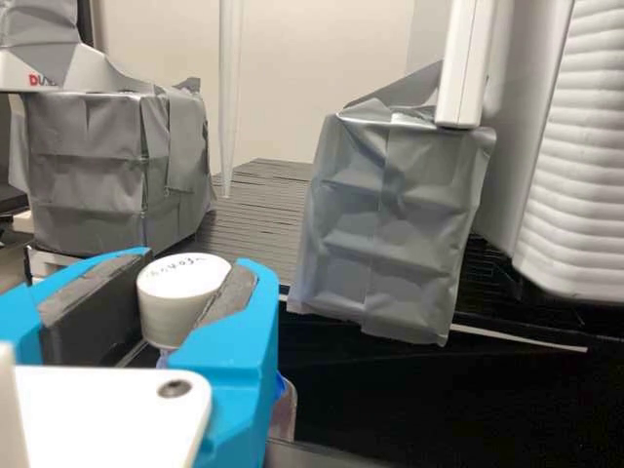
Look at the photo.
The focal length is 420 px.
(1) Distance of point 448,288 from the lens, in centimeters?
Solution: 23.1 centimeters.
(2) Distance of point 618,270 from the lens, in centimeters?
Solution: 19.1 centimeters.
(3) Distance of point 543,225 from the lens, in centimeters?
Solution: 20.5 centimeters.
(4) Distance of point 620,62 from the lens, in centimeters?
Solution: 17.1 centimeters.
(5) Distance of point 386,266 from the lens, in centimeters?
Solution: 23.6 centimeters.
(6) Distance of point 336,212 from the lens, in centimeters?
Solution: 23.2 centimeters.
